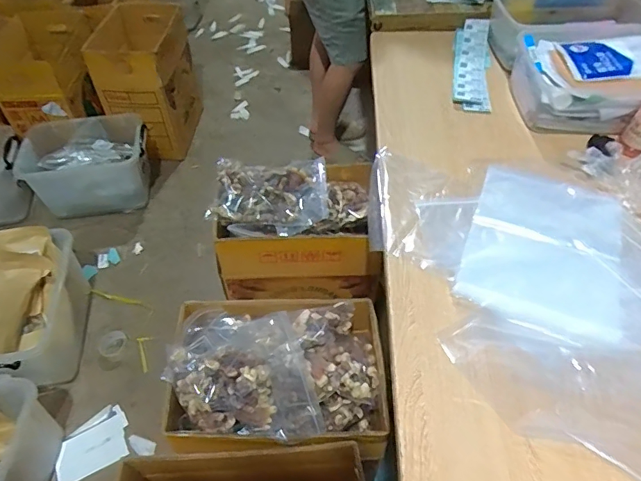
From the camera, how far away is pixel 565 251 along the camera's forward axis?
0.825 m

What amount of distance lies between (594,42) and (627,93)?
0.241m

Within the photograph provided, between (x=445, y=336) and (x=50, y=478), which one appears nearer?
(x=445, y=336)

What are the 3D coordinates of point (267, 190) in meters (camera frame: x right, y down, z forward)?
(-0.143, -0.134, 1.224)

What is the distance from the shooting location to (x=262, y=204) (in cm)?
121.4

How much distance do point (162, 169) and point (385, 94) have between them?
143.6 cm

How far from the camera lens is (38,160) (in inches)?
73.68

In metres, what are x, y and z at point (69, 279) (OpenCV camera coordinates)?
(-0.817, 0.126, 1.477)

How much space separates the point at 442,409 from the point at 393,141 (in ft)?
1.938

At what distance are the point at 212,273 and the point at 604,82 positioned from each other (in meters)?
1.351

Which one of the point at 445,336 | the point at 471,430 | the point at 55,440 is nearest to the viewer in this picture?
the point at 471,430

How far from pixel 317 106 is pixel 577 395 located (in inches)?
65.96

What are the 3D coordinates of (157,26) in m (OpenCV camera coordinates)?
(-0.818, -1.077, 2.296)

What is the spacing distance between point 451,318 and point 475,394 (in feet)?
0.398

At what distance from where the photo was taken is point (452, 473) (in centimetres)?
59.7

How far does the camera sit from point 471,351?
0.701 meters

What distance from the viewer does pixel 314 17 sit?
184.4 cm

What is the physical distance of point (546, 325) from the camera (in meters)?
0.729

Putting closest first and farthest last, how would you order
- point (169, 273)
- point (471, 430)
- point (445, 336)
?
point (471, 430) → point (445, 336) → point (169, 273)

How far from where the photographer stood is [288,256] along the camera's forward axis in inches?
47.40

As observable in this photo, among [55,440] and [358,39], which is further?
[358,39]

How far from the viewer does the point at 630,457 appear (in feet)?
1.993

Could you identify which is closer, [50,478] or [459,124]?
[459,124]
